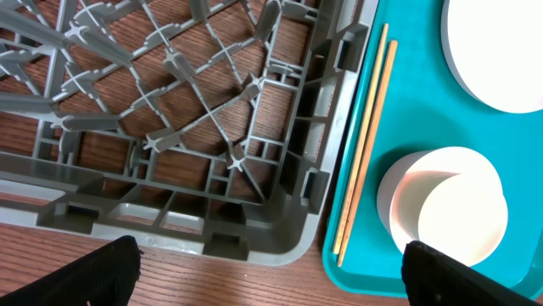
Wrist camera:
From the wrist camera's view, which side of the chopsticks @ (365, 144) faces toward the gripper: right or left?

left

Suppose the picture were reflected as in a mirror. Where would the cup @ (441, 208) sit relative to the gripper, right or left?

left

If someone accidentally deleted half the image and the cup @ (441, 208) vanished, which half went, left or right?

right

